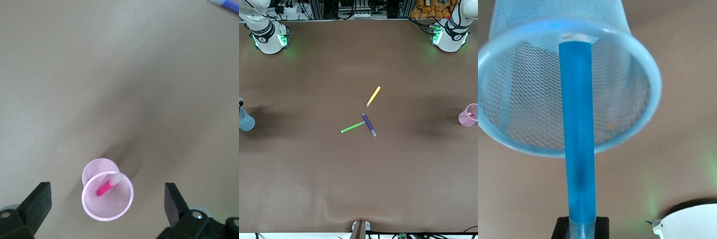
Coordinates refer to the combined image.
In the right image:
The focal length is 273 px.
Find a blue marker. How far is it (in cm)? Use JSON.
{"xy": [578, 152], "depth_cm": 13.1}
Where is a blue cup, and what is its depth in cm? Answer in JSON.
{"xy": [534, 83], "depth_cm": 17.5}
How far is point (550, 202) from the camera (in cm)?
44.5
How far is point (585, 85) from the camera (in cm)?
12.3
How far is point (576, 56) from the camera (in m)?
0.12
